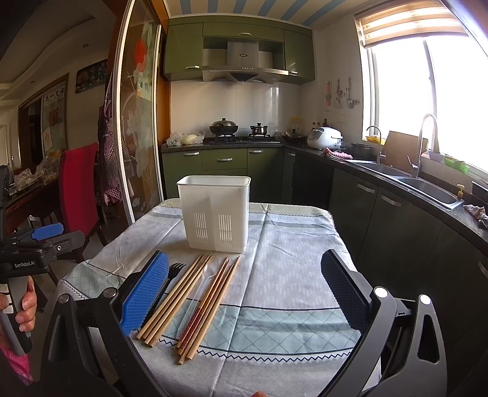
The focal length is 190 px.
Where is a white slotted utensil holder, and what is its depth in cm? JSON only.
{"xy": [214, 217], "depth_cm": 37.1}
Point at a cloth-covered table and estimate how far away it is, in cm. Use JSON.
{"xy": [289, 244], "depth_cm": 42.8}
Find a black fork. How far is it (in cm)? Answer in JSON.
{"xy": [174, 272], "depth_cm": 33.2}
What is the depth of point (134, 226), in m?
0.500
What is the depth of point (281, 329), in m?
0.226
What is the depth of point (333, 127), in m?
1.752
